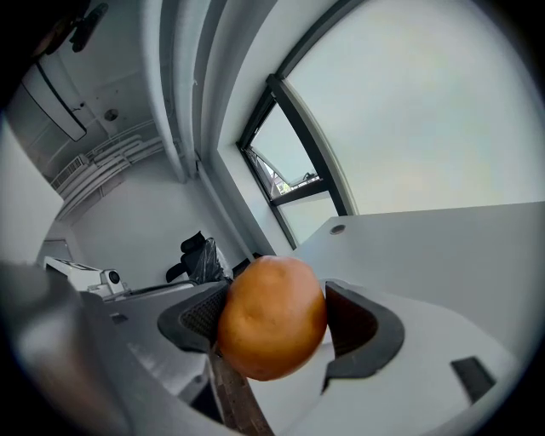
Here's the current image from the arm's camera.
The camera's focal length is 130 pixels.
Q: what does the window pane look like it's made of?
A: It looks like glass.
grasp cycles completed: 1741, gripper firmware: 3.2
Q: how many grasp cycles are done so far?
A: 1741 grasp cycles have been completed.
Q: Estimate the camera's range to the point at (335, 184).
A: Approximately 803 millimetres
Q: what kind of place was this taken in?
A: It looks like an indoor office or lab space with desks by a window.
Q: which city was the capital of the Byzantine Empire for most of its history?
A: Constantinople was its capital for most of its history.
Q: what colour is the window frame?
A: The window frame is dark grey, close to black.
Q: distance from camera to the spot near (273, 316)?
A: Approximately 59 millimetres
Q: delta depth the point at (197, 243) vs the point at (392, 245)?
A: Approximately 1135 millimetres
